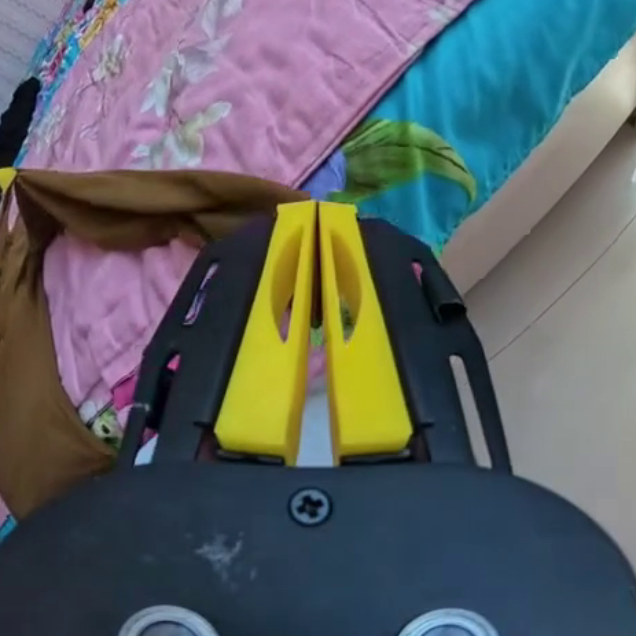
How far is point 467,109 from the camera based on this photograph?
9.29 inches

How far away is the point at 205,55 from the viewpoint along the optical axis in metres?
0.371

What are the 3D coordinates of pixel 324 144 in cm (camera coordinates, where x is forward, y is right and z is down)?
(26.6, 0.5, -12.7)

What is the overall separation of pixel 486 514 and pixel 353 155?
257 mm

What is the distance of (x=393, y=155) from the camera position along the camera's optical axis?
0.836ft

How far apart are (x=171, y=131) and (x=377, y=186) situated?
0.267 metres

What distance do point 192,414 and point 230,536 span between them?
2.5cm

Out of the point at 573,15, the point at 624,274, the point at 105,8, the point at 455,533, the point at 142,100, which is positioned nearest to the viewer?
the point at 455,533

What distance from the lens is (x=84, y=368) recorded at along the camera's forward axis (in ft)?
1.428

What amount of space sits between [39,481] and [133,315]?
0.429 m

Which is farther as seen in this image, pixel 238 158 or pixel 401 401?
pixel 238 158

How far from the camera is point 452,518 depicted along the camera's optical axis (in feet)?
0.173

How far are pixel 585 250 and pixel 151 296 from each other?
0.720 metres

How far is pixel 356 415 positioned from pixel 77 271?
1.636 ft

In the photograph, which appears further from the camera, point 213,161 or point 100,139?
point 100,139

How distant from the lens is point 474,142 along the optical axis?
25.3 centimetres

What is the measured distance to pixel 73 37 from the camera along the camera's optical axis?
2.717ft

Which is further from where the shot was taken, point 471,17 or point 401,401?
point 471,17

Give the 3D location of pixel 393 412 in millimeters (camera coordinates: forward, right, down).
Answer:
(71, 14, 18)

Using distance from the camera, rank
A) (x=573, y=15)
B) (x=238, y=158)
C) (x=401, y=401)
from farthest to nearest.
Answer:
1. (x=238, y=158)
2. (x=573, y=15)
3. (x=401, y=401)

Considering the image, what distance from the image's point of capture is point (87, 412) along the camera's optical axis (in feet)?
1.455

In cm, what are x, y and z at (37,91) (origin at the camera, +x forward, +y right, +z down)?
(96.3, -100.0, -71.6)

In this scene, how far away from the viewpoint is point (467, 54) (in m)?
0.216
